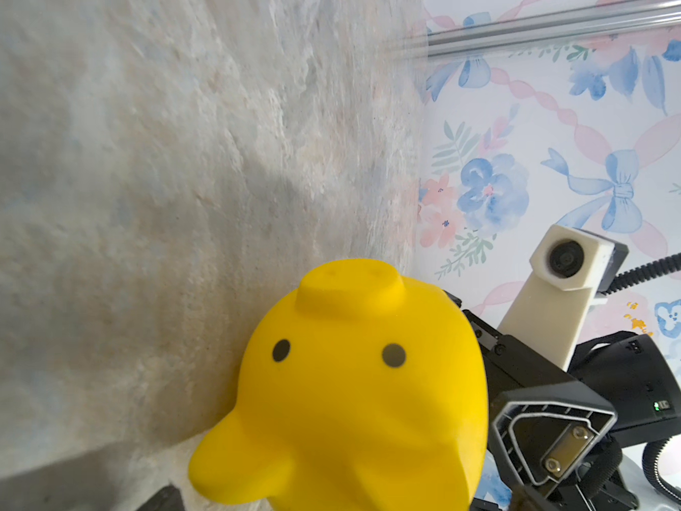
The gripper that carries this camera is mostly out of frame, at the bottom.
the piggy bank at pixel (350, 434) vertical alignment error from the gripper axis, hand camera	1.8 cm up
